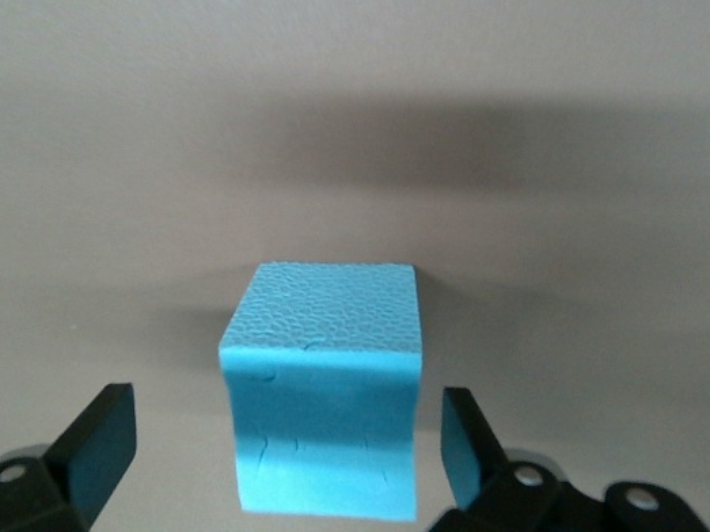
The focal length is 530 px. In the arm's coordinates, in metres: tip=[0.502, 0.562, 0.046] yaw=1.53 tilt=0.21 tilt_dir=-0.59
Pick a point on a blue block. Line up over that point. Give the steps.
Blue block: pixel (319, 348)
Spot straight below the gripper: (293, 399)
Gap right in the image ≈ 0.008 m
Gap up in the image ≈ 0.018 m
Image right, in the arm's axes = (cos(yaw), sin(yaw)) = (cos(1.53), sin(1.53)) = (0.041, 0.999)
Image up, in the arm's axes = (-sin(yaw), cos(yaw)) = (-0.999, 0.041)
Move = gap right * image right + gap up * image up = 0.008 * (0.041, 0.999) + 0.018 * (-0.999, 0.041) = (-0.018, 0.009) m
Target = tip + move = (0.502, 0.562) + (-0.018, 0.009) = (0.484, 0.571) m
Length of the move = sqrt((-0.018)^2 + 0.009^2) = 0.02012 m
Lined up already (within 0.02 m)? 0.02012 >= 0.02, so no
